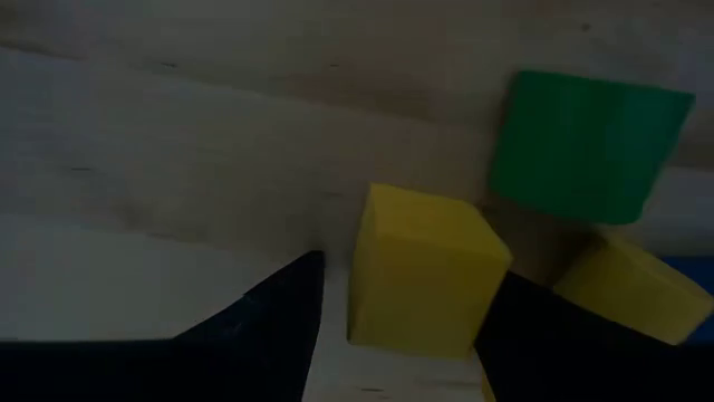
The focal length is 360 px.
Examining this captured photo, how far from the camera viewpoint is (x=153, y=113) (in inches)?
3.65

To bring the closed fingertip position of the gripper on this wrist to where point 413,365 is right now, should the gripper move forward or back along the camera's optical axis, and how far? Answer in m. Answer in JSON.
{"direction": "forward", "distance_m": 0.020}

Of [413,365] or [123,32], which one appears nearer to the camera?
[123,32]

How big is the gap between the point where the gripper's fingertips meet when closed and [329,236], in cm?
2.1

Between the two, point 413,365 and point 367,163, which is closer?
point 367,163

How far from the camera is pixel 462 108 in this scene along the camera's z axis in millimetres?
93

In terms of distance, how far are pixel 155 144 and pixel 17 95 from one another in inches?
1.35

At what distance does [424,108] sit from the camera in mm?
93

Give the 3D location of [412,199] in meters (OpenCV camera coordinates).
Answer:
(0.013, -0.001, 0.093)

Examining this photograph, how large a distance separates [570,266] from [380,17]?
9.0 cm

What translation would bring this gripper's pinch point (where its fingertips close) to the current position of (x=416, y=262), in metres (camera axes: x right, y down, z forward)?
(0.000, -0.007, -0.040)

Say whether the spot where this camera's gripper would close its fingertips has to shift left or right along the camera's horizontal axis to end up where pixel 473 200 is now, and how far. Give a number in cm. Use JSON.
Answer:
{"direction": "right", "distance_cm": 2.2}

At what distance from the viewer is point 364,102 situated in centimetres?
9.2

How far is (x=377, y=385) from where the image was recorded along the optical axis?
0.13 metres

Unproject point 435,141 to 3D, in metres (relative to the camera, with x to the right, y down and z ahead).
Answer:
(0.020, -0.016, 0.096)

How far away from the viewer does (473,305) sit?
0.07 meters

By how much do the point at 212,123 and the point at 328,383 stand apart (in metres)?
0.10

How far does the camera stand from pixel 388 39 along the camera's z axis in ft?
0.28

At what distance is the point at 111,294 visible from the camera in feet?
0.38

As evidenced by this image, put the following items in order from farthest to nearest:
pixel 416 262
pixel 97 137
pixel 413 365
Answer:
1. pixel 413 365
2. pixel 97 137
3. pixel 416 262

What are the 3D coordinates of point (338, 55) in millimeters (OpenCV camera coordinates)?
(-5, -36, 88)

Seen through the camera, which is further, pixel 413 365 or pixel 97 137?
pixel 413 365

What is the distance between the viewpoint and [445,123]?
0.09 meters

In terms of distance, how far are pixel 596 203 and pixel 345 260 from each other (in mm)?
68

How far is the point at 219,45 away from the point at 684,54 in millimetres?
113

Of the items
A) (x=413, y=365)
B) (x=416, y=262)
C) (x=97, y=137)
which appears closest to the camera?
(x=416, y=262)

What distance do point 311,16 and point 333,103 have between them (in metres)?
0.02
